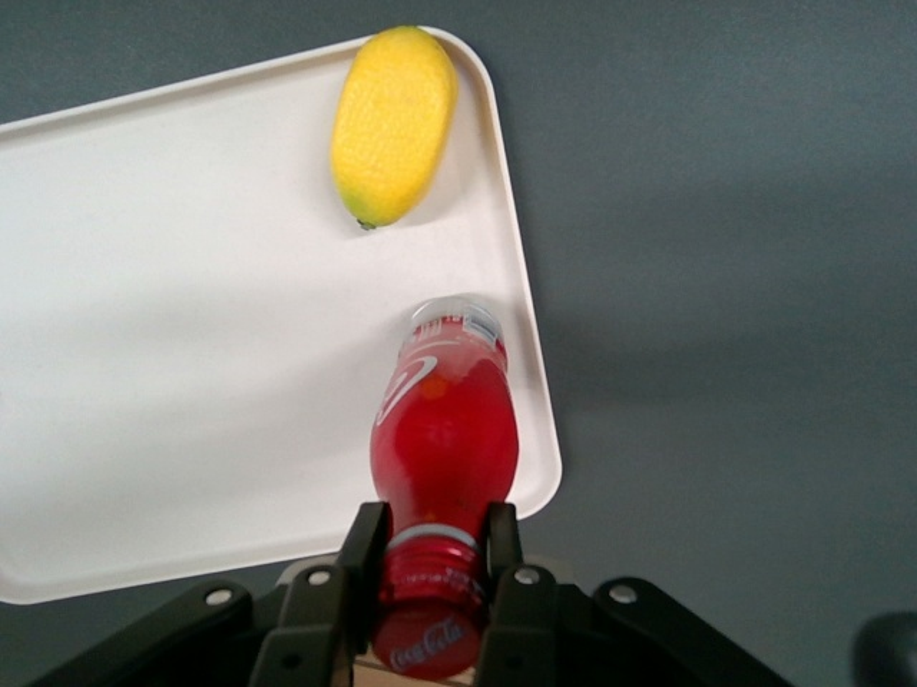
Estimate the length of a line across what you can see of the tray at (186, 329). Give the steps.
Actual size: about 27.3 cm
Edge pixels: (200, 79), (286, 558)
Size in pixels = sqrt((286 - 200)^2 + (558 - 79)^2) = 487 px
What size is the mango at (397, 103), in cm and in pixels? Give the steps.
Actual size: about 8.8 cm
Edge pixels: (362, 227), (419, 29)
Size in pixels = sqrt((419 - 362)^2 + (227 - 29)^2) = 206 px
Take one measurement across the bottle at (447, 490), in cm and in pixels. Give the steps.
Actual size: about 3.8 cm
Edge pixels: (377, 490), (509, 490)
Size in pixels = 509 - 377 = 132 px
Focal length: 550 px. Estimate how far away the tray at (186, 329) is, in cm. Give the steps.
Distance from the camera = focal length * actual size / size in pixels = 550 * 27.3 / 487 = 30.8 cm
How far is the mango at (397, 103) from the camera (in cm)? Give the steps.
Distance from the camera = focal length * actual size / size in pixels = 550 * 8.8 / 206 = 23.5 cm
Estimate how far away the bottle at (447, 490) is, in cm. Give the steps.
Distance from the camera = focal length * actual size / size in pixels = 550 * 3.8 / 132 = 15.8 cm
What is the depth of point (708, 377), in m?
0.312
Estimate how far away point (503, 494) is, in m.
0.163
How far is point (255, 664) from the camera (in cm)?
7.7
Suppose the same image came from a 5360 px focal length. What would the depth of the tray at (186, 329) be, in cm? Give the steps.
Distance from the camera = focal length * actual size / size in pixels = 5360 * 27.3 / 487 = 300.5 cm
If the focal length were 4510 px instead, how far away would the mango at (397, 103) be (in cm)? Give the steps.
Distance from the camera = focal length * actual size / size in pixels = 4510 * 8.8 / 206 = 192.7 cm
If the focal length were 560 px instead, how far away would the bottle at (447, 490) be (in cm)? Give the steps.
Distance from the camera = focal length * actual size / size in pixels = 560 * 3.8 / 132 = 16.1 cm
